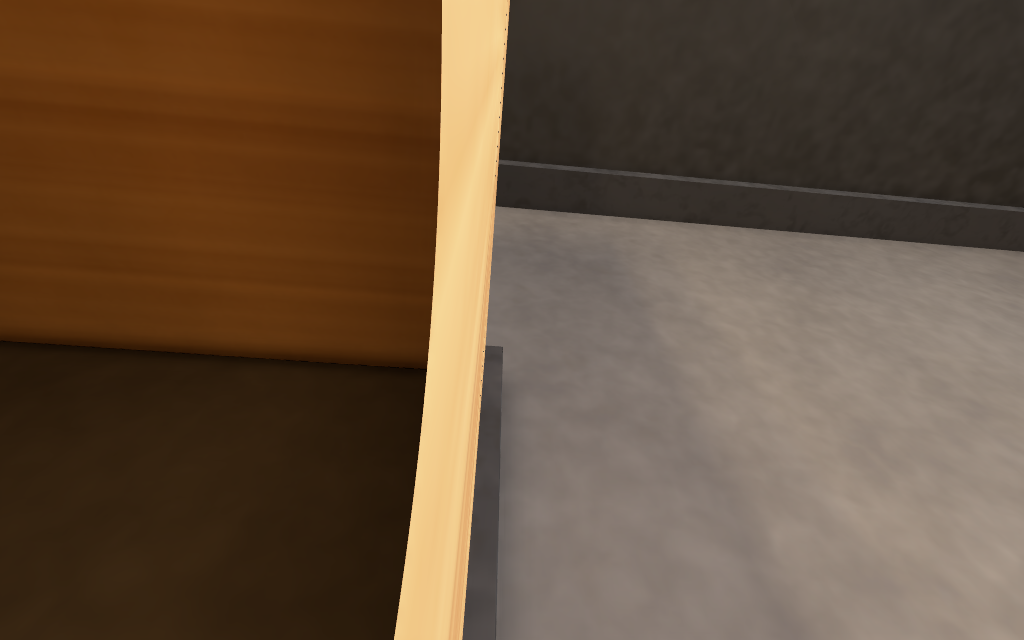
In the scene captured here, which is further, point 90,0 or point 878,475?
point 878,475

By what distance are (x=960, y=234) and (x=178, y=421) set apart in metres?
1.98

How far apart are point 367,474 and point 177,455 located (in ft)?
0.71

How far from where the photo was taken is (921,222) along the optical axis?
1.33 m

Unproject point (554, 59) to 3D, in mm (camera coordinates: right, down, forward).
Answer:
(109, -666, 1145)

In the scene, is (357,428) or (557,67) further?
(557,67)

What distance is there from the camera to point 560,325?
2.638 ft

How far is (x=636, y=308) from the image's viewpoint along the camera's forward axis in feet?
2.89

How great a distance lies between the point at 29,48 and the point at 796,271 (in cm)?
135.8

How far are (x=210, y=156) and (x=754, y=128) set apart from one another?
50.90 inches

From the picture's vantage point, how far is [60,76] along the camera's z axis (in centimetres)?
45.9

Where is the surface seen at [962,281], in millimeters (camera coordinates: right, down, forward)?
(1149, -98, 1143)

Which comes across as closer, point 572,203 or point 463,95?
point 463,95

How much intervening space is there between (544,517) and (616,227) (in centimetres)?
93.2

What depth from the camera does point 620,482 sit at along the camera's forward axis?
1.743ft

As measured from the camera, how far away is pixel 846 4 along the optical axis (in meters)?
1.08

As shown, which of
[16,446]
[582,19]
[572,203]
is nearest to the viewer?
[16,446]

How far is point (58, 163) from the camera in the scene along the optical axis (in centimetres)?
50.7

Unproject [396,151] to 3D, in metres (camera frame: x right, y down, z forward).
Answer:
(-0.129, -0.188, 0.501)

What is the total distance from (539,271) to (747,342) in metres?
0.43

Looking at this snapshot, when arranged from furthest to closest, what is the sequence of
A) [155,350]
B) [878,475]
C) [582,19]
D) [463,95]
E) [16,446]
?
[582,19] → [155,350] → [878,475] → [16,446] → [463,95]

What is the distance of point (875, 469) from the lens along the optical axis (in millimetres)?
584

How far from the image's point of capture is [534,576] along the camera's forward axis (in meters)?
0.43
